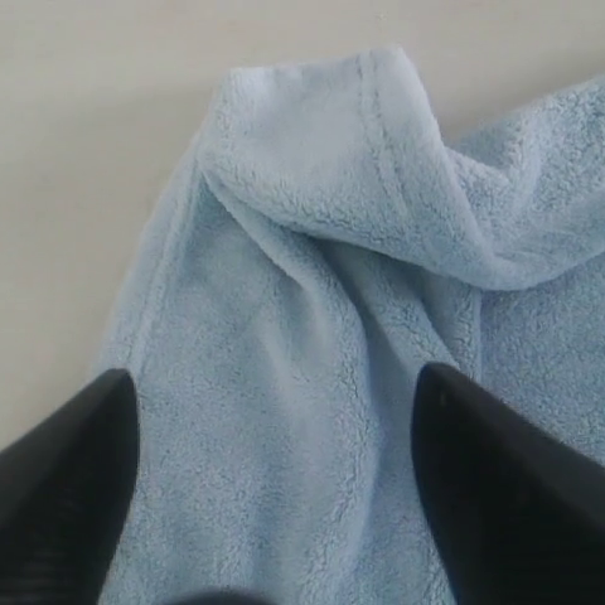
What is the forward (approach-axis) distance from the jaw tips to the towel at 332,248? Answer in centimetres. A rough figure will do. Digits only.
16
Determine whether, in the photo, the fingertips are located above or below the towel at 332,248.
below
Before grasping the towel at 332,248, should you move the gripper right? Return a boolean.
true
